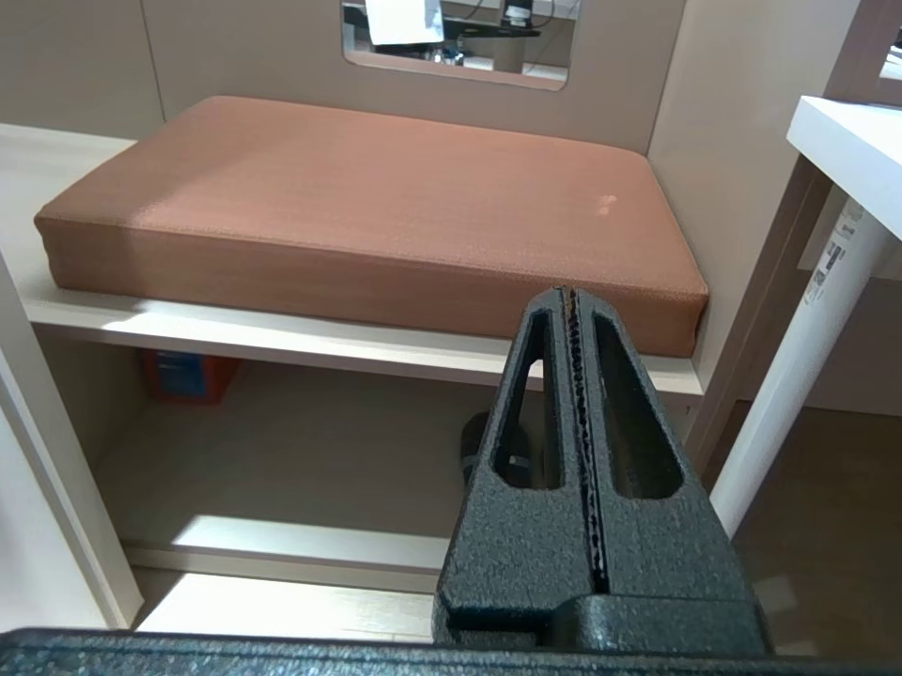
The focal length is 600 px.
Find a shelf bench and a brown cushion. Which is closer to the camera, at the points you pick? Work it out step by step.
Shelf bench: at (281, 343), depth ≈ 59.8 cm
Brown cushion: at (356, 196), depth ≈ 67.3 cm
Compare the depths: 59.8 < 67.3
Answer: shelf bench
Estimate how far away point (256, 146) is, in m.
0.740
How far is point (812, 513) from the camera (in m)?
1.036
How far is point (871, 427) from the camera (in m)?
1.213
